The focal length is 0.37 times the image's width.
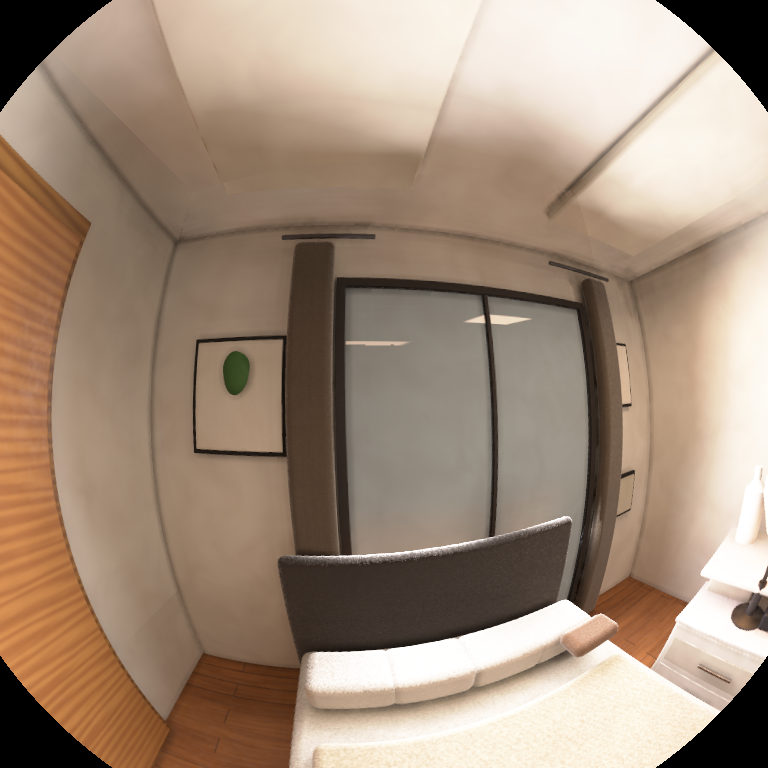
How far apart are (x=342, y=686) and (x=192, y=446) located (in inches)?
52.39

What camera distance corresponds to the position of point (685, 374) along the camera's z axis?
1328 millimetres

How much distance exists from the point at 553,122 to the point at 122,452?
242.6 centimetres

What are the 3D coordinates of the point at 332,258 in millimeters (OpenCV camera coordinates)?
(-261, -636, 1325)

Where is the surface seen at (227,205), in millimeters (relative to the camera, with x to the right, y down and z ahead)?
(-841, -959, 1149)

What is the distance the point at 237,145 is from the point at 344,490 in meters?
1.606

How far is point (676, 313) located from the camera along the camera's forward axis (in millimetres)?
1368

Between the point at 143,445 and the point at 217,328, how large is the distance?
2.573 ft

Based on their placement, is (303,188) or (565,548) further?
(565,548)

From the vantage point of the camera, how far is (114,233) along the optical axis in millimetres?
765

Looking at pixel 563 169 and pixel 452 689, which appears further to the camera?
pixel 563 169

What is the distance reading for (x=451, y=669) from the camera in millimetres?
671

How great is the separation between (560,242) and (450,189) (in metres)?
0.941

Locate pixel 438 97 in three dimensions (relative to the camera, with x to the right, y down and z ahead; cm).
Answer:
(18.3, -96.1, 58.9)

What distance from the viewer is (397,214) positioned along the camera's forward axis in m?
1.403

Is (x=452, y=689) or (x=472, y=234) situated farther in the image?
(x=472, y=234)

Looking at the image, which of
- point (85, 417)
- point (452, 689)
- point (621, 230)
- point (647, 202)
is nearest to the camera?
point (452, 689)

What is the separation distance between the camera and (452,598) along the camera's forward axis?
110.6cm

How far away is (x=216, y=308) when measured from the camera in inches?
52.74

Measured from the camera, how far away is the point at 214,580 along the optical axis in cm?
116.7

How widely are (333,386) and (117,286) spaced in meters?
1.253

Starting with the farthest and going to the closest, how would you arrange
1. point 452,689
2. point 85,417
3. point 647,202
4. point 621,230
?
point 621,230 > point 647,202 > point 85,417 > point 452,689

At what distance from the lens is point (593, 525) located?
145.0cm
